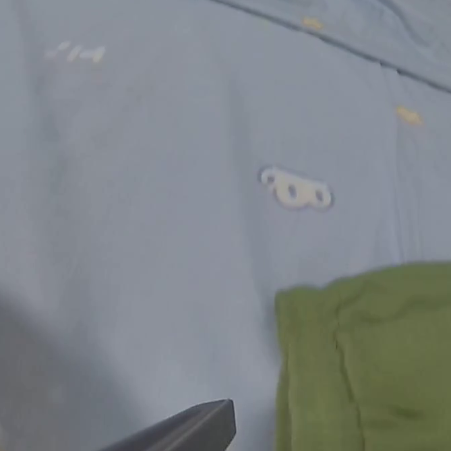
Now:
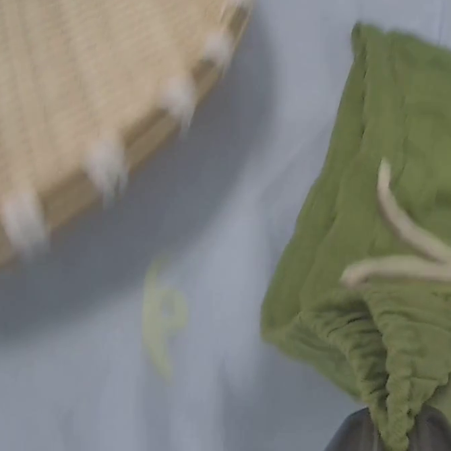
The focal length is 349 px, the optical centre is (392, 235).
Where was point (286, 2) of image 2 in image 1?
[146, 351]
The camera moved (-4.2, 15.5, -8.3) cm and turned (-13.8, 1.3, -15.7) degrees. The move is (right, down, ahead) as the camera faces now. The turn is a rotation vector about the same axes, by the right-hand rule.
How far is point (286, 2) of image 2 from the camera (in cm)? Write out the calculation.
Same point in image 1: (146, 351)
Lens distortion: too large to triangulate
Depth by eye: about 21.6 cm
